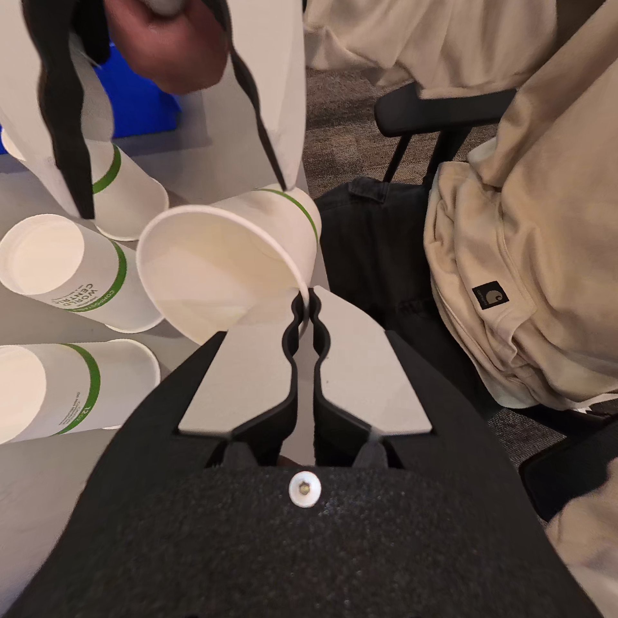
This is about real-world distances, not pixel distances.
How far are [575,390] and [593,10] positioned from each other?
1.365 feet

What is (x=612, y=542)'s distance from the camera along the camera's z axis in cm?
19.5

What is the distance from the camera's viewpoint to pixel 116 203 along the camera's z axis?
0.847 feet

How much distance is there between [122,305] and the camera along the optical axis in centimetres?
23.1

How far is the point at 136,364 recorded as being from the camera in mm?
252

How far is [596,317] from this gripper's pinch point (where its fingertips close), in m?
0.349

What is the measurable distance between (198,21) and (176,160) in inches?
9.93

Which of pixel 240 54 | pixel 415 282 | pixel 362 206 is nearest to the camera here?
pixel 240 54

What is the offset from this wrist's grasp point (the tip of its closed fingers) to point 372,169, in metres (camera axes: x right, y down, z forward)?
(0.286, -0.620, 1.026)

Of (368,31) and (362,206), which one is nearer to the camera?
(368,31)

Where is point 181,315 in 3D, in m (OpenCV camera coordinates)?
(-0.073, 0.004, 0.147)

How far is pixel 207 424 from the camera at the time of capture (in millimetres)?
64

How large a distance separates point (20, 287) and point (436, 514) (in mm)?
266

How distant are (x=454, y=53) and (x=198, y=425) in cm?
40.5

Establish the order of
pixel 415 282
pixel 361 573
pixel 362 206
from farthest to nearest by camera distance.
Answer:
pixel 362 206
pixel 415 282
pixel 361 573

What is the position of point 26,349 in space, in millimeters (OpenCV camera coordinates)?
(-187, 27, 172)

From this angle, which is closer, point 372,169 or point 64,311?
point 64,311

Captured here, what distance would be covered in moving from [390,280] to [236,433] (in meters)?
0.428

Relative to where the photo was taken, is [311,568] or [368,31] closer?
[311,568]

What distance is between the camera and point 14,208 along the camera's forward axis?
0.312m

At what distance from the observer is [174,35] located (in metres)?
0.116

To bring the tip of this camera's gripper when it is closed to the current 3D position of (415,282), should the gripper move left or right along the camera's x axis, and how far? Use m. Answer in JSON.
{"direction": "right", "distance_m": 0.187}

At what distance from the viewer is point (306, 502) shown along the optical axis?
0.168 feet

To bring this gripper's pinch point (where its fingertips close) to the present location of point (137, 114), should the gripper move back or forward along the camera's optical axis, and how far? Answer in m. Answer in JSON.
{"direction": "forward", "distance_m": 0.162}

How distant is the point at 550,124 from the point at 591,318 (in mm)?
239

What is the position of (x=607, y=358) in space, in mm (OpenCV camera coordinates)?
(343, 57, 298)

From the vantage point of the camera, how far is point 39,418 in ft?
0.545
